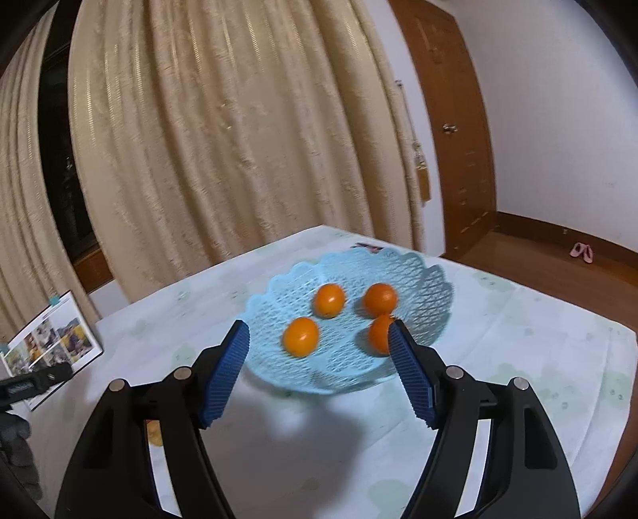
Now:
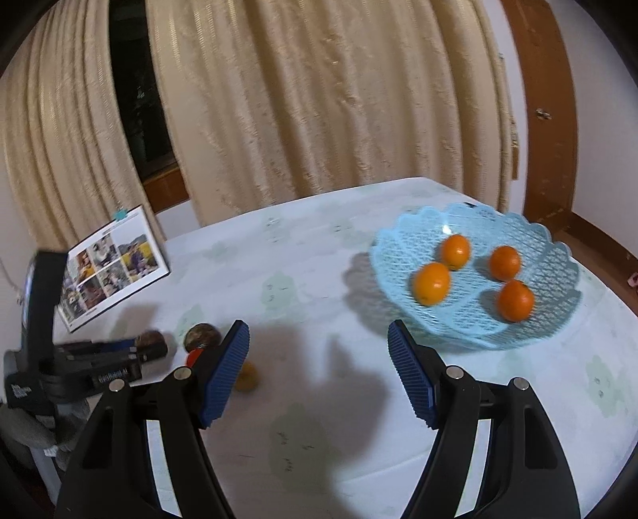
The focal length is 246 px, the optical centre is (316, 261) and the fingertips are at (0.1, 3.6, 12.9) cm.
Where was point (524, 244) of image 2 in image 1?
[402, 275]
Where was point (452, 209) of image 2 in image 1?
[325, 259]
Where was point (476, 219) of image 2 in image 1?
[351, 263]
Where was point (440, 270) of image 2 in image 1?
[306, 323]
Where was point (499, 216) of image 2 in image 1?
[376, 253]
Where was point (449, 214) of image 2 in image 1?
[323, 265]
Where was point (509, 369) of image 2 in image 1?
[386, 403]
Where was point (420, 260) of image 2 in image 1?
[297, 315]
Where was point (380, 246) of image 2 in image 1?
[250, 311]
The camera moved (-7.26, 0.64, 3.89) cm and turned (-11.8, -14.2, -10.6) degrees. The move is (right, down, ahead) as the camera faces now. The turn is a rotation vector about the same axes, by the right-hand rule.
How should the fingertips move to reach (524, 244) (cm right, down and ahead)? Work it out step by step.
Match in image 1: (402, 275)
Lens distortion: too large to triangulate
Depth ≈ 20.7 cm
Right of the camera ≈ 24.0 cm
Down from the camera ≈ -2.0 cm
Offset = (right, down, depth) − fingertips = (24.0, -2.0, 20.7) − (0.1, 3.6, 12.9) = (23.9, -5.6, 7.8) cm
Between the fingers? no
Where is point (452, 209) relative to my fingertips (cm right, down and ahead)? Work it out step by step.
Match in image 1: (325, 259)
Lens distortion: too large to triangulate
Depth ≈ 26.9 cm
Right of the camera ≈ 17.0 cm
Down from the camera ≈ -6.6 cm
Offset = (right, down, depth) − fingertips = (17.0, -6.6, 26.9) − (0.1, 3.6, 12.9) = (16.9, -10.2, 14.0) cm
Between the fingers? no
